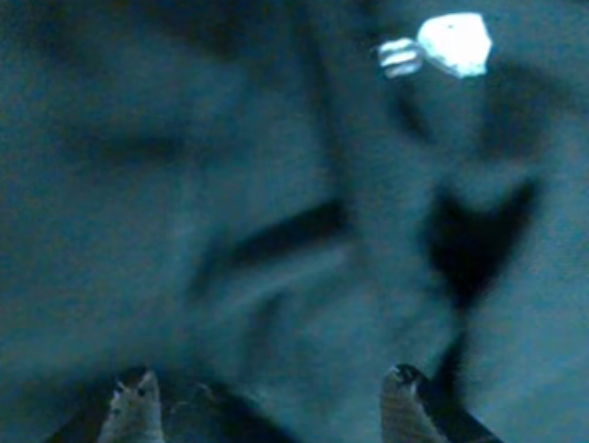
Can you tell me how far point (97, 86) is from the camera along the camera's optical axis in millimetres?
155

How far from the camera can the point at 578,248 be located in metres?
0.165

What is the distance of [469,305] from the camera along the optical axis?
17.4 cm

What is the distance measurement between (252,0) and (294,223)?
0.069 metres

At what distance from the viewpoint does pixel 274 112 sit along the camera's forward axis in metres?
0.166

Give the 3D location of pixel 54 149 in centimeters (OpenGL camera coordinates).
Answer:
(-7.1, 2.1, -15.7)

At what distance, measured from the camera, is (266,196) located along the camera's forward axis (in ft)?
0.567

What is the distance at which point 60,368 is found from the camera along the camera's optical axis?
6.87 inches

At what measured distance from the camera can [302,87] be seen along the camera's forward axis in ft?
0.537

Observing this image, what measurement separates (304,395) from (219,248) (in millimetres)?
62

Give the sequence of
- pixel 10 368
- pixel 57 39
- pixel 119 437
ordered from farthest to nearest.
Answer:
pixel 10 368
pixel 57 39
pixel 119 437

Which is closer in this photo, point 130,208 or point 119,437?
point 119,437

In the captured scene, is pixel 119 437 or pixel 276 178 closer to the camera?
pixel 119 437

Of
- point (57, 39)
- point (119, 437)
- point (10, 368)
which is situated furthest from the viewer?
point (10, 368)

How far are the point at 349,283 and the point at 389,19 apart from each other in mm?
84

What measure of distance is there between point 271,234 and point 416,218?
4.6 centimetres

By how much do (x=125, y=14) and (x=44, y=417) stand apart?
131 millimetres

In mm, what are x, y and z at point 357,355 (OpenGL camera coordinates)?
(22, -46, -190)

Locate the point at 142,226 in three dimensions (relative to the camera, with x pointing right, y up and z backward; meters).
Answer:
(-0.048, -0.001, -0.168)

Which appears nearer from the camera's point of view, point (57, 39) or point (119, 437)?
point (119, 437)

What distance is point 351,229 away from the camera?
17.6 cm

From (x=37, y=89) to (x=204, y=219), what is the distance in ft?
0.204

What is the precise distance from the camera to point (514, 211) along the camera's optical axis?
0.535 ft
